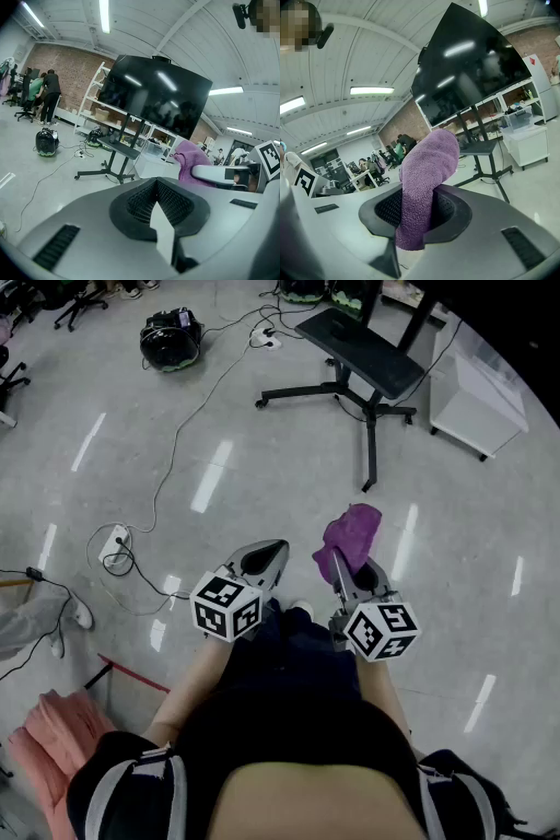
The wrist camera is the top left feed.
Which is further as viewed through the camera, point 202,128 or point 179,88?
point 202,128

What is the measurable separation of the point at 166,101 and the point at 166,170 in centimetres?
207.0

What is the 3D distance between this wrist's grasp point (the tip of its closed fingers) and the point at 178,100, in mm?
837

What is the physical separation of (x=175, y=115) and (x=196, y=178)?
2.457 feet

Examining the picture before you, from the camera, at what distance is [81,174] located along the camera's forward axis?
0.952 meters

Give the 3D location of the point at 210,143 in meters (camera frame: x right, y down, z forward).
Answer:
(4.015, 0.235, 3.713)

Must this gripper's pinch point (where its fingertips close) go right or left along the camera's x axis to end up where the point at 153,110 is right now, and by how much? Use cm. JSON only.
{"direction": "right", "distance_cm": 11.2}

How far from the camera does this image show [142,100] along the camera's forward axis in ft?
2.747

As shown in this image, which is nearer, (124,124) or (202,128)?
(124,124)

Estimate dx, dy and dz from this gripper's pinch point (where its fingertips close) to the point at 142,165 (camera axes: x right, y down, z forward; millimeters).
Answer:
(2, 433, 1428)

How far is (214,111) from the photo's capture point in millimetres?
2625

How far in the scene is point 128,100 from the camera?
2.902ft

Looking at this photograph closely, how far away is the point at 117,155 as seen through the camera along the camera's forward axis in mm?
2041

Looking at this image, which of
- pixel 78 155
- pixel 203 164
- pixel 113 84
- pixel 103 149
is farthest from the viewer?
pixel 103 149

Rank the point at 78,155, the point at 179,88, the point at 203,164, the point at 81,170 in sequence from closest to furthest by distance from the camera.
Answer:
the point at 203,164
the point at 179,88
the point at 81,170
the point at 78,155

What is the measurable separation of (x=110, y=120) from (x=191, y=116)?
256.3 cm

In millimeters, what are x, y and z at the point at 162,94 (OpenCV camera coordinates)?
(217, -476, 762)

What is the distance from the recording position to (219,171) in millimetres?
94

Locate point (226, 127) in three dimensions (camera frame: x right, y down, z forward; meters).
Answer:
(4.812, -0.687, 3.115)

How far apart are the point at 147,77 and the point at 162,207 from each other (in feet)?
3.406

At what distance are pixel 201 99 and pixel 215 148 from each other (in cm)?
547.2

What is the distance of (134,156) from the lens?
857 millimetres

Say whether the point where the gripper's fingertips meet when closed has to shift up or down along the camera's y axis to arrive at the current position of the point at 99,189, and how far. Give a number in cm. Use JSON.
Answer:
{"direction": "down", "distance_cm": 59.3}

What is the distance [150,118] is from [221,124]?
4.978 meters

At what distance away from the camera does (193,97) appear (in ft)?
2.169

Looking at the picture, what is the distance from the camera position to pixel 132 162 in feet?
6.710
